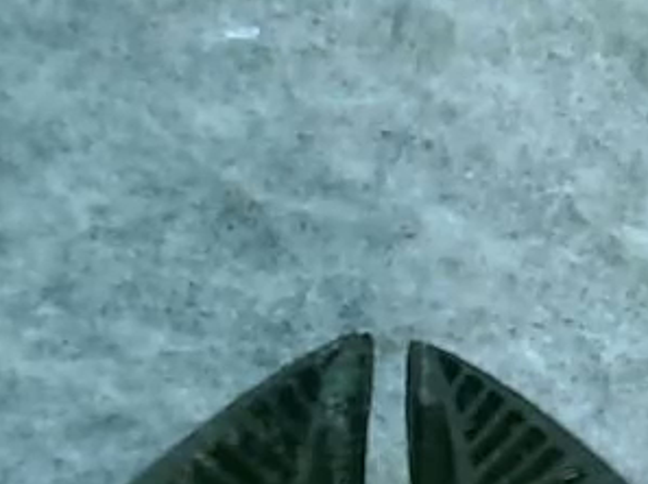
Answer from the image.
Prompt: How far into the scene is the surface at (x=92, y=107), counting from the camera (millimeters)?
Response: 137 mm.

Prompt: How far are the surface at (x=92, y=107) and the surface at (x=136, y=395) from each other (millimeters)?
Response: 39 mm.

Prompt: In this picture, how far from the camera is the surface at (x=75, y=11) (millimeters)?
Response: 137 mm.

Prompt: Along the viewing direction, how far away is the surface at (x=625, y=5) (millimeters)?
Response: 133 mm.

